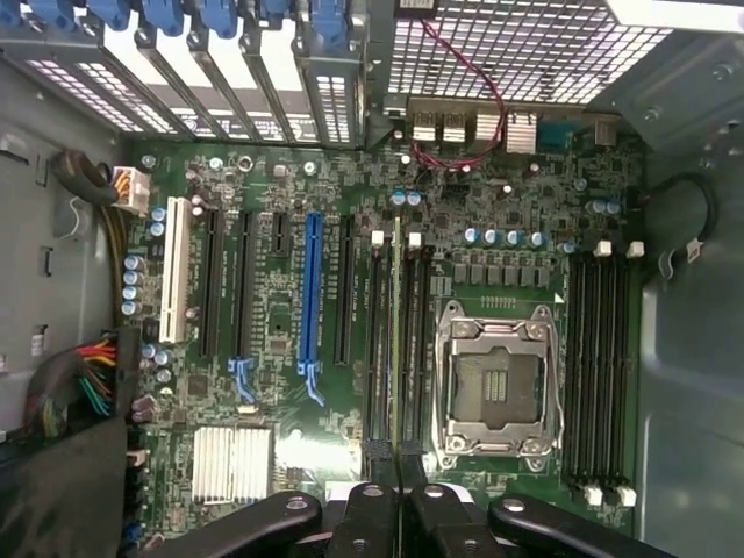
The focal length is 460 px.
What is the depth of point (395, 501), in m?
0.11
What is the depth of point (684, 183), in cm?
25.1
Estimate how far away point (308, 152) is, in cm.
28.5
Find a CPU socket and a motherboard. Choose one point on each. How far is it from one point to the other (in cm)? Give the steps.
CPU socket: at (496, 398), depth ~ 28.0 cm
Motherboard: at (329, 301), depth ~ 28.2 cm
Difference in the image plane ~ 11.8 cm
Depth difference = 28.2 - 28.0 = 0.2 cm
Straight-line distance = sqrt(difference in the image plane**2 + depth difference**2) = sqrt(11.8**2 + 0.2**2) = 11.8 cm
